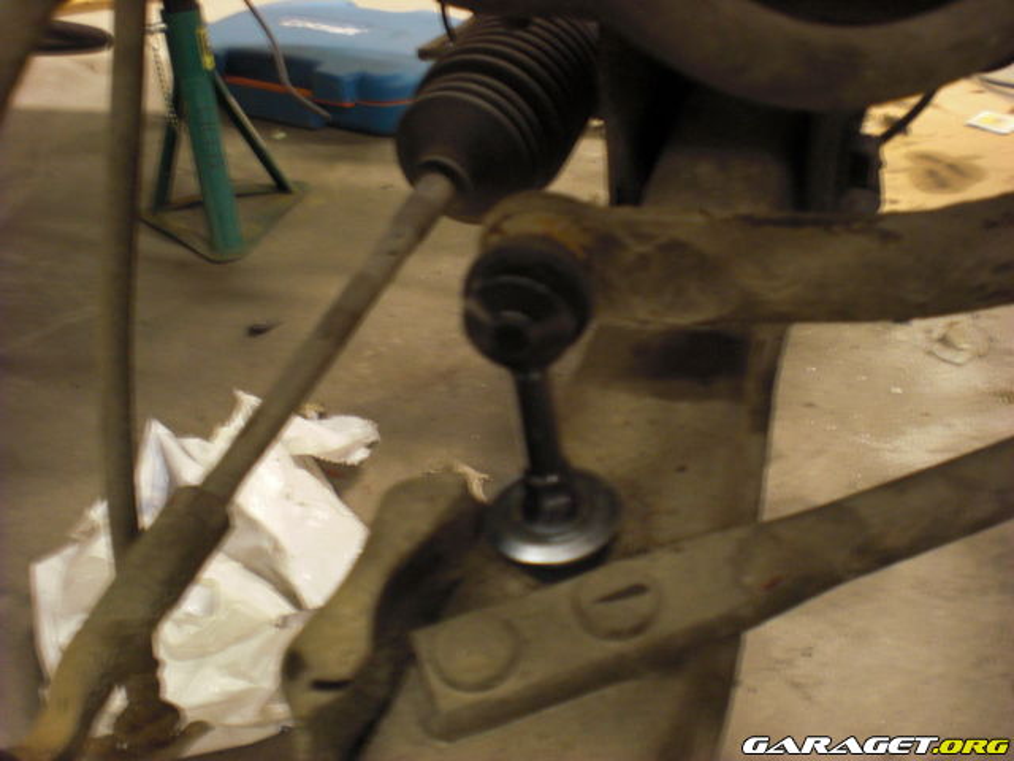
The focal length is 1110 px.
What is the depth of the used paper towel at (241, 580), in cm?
78.8
